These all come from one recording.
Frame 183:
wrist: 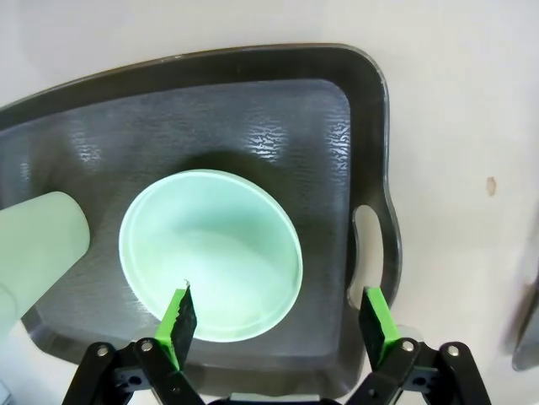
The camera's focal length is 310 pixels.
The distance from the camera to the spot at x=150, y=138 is 20.7 centimetres.
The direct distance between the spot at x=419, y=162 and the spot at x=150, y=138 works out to 19.3 centimetres.
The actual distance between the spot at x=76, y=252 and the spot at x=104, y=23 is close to 18.8 centimetres.
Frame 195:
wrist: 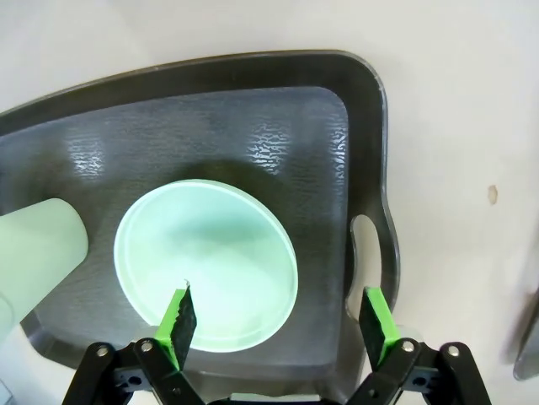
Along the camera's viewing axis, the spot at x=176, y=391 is 7.6 centimetres out.
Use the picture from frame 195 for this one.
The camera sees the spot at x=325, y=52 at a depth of 15.3 centimetres.
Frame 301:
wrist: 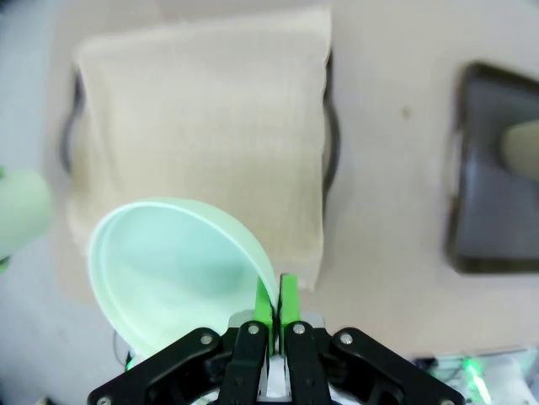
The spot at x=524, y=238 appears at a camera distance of 34.7 centimetres.
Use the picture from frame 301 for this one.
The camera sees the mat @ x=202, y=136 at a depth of 39.2 centimetres.
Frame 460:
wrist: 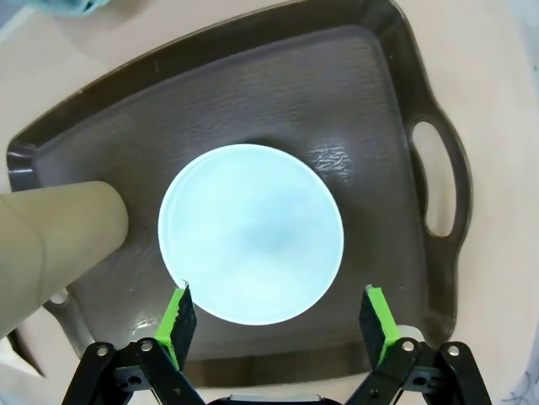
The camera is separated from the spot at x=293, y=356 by 25.3 centimetres.
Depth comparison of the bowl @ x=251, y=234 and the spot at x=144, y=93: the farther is the spot at x=144, y=93.
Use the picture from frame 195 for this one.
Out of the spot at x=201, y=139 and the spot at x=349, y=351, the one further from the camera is the spot at x=349, y=351.
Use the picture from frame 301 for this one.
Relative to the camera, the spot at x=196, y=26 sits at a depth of 36.4 centimetres.
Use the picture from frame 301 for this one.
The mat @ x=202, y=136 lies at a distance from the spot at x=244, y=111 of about 6.5 centimetres.
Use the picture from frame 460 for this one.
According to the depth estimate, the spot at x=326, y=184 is 21.9 centimetres from the camera.
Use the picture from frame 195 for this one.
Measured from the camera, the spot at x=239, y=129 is 19.6 centimetres away.
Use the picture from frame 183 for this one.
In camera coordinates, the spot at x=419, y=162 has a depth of 19.7 centimetres.
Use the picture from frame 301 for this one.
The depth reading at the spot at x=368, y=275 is 40.2 centimetres.
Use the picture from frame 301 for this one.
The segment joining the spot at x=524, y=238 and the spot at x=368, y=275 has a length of 25.8 centimetres.
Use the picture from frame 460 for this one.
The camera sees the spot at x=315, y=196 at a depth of 16.6 centimetres.
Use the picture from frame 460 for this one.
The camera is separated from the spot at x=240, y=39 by 19.4 centimetres.
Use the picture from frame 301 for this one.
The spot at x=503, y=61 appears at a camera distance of 30.8 centimetres.
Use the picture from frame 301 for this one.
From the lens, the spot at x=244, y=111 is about 37.7 centimetres away.
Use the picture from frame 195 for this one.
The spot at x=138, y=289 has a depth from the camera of 18.4 centimetres.
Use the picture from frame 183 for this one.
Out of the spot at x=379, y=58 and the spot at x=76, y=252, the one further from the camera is the spot at x=76, y=252.
